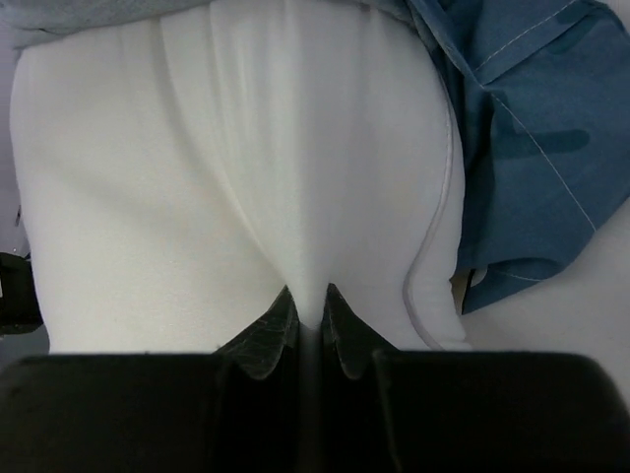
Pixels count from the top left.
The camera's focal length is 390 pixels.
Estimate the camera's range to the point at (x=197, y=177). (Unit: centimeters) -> 17.2
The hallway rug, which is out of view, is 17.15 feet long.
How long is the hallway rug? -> The hallway rug is 17.15 feet long.
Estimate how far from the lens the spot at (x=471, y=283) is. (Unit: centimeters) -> 23.2
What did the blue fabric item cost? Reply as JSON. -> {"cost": null, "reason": "can't tell from the photo"}
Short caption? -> Gripper over white and blue fabric
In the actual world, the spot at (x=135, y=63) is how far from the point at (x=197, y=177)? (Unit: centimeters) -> 7.1
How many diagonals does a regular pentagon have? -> A regular pentagon has five diagonals.
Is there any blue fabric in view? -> Yes, there is blue fabric at the upper right.
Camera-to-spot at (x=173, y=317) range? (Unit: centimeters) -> 16.2
